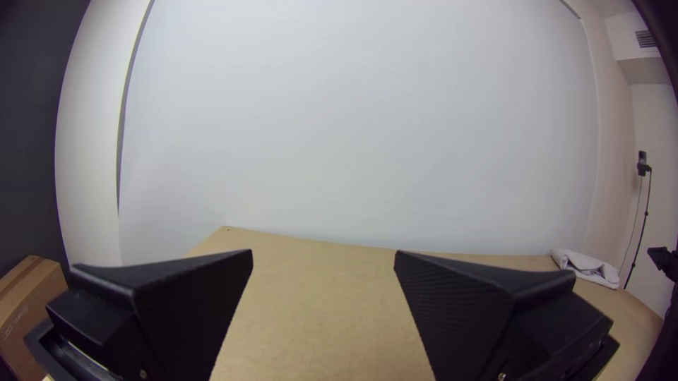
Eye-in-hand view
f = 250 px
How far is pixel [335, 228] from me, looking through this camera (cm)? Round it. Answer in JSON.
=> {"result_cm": 58}
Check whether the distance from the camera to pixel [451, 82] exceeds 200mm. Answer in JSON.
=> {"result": true}
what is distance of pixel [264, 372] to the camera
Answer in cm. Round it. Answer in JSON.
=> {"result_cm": 19}
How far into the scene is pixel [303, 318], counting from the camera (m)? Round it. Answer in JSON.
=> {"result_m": 0.29}
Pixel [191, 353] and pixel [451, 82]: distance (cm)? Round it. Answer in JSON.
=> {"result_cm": 68}
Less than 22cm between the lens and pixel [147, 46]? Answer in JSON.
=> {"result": false}
